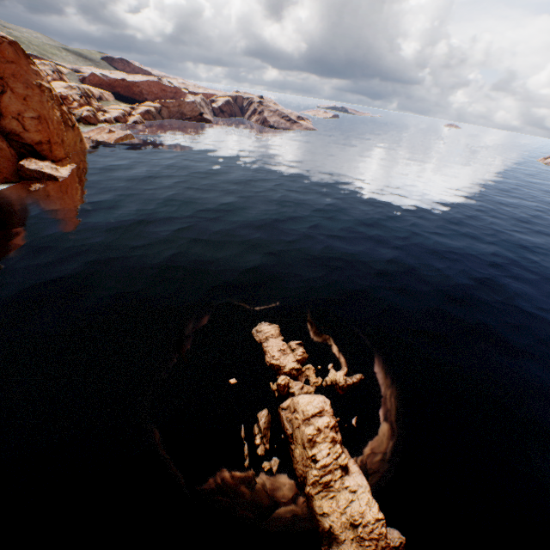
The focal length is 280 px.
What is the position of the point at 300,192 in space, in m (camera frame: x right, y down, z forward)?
(5.32, -17.40, 57.69)

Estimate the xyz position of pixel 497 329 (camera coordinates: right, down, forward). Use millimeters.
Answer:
(23528, 5779, 29125)

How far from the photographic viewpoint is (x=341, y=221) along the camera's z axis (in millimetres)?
47719

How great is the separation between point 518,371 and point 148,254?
129ft

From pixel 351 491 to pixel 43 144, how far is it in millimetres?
69427

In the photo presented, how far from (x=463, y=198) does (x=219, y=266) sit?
67470 millimetres

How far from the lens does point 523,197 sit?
77875 mm

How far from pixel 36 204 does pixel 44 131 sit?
2184cm

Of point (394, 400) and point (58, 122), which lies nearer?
point (394, 400)

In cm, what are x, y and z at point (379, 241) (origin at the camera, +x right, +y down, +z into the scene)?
(1629, -516, 4291)

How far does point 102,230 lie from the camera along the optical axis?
35.5 metres

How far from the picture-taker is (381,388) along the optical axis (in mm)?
21531

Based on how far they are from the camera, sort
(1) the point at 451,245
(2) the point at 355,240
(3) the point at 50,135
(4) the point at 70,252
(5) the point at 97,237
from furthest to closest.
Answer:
(3) the point at 50,135 → (1) the point at 451,245 → (2) the point at 355,240 → (5) the point at 97,237 → (4) the point at 70,252

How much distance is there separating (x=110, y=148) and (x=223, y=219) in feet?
151

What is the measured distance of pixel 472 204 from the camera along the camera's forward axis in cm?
6531

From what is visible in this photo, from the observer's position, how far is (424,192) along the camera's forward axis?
226ft

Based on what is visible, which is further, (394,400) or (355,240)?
(355,240)

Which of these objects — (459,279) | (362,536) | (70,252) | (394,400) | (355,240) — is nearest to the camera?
(362,536)

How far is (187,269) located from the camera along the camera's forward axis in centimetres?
3100

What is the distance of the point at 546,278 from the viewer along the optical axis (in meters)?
39.9

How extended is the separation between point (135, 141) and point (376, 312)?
258 feet

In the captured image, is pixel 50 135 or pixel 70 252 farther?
pixel 50 135

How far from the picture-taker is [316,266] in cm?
3478
